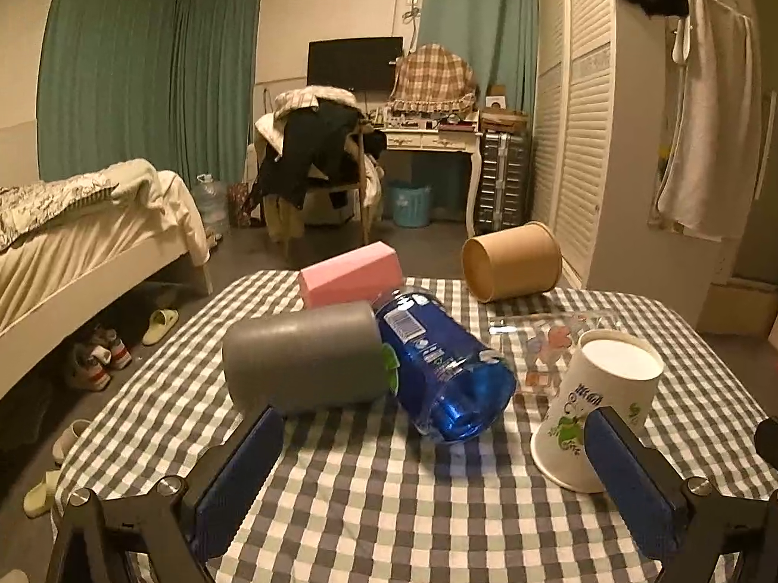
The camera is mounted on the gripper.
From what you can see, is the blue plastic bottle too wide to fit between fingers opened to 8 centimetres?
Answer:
Nope.
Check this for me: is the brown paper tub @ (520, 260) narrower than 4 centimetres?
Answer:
Nope.
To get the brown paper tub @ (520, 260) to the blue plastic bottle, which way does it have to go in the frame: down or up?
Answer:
Down.
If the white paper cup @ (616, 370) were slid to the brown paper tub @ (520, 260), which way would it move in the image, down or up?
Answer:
Up.
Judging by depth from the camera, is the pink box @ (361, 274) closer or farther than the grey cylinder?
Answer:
Farther.
